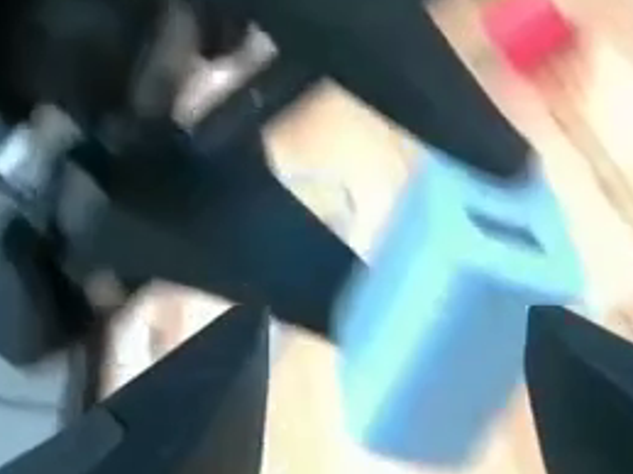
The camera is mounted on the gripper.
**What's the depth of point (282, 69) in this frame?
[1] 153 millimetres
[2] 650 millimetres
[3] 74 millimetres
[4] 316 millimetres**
2

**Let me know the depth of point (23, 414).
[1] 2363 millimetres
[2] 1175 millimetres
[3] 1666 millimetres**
1

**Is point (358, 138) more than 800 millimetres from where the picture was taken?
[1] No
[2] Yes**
1

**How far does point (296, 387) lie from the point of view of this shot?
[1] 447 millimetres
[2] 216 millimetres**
1

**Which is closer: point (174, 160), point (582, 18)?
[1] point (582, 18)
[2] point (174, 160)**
2

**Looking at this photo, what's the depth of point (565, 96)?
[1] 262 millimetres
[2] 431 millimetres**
2

